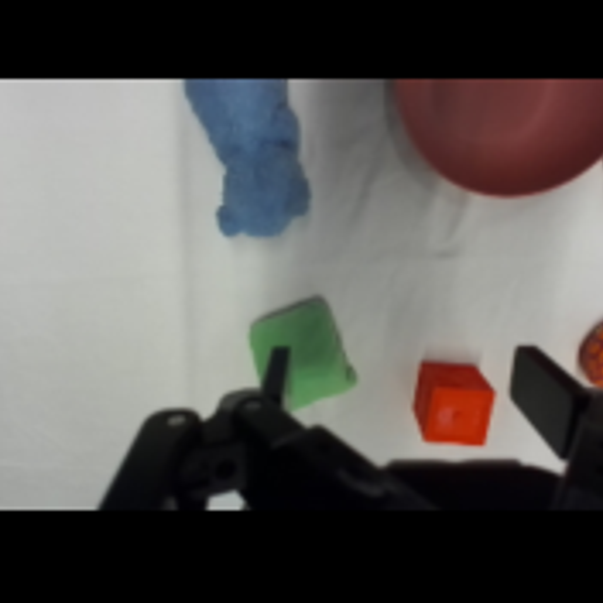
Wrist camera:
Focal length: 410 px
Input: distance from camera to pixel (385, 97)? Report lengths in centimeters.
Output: 34 cm
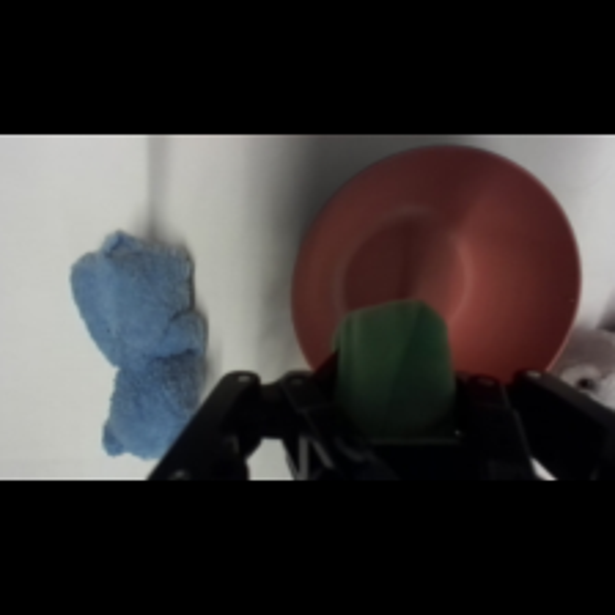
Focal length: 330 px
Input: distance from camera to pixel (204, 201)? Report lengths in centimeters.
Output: 25 cm
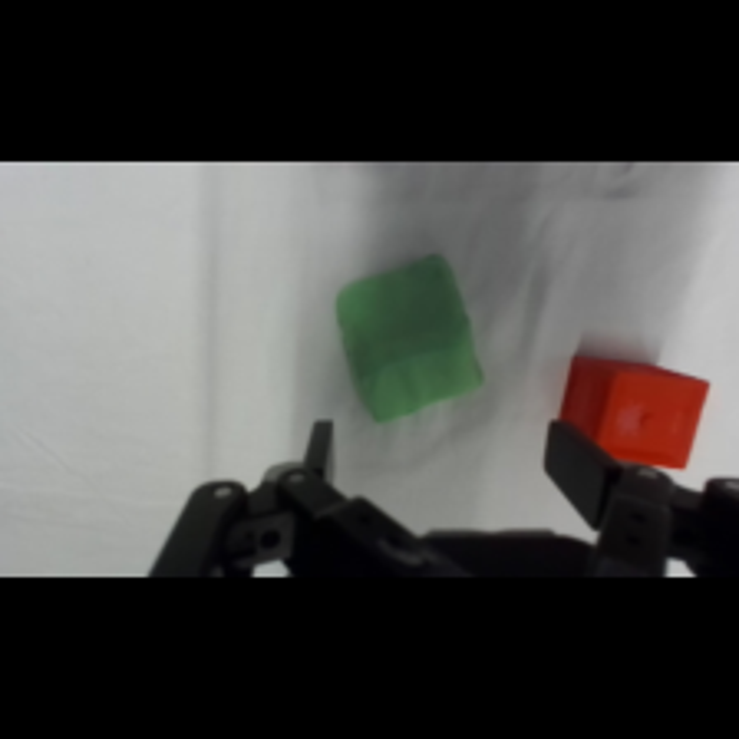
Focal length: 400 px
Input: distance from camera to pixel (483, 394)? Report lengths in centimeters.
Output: 29 cm
